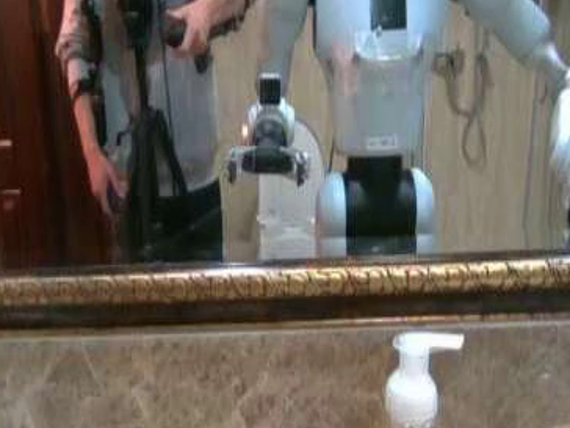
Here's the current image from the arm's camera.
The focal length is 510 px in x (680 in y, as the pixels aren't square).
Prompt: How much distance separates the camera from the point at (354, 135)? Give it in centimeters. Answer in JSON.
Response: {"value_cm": 112.3}

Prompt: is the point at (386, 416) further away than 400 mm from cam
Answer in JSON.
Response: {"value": true}

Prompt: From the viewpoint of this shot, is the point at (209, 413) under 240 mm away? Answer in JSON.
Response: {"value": false}

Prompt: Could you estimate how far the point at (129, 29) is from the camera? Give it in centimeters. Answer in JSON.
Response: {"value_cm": 141.4}

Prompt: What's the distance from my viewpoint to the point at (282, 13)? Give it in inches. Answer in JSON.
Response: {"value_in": 43.2}

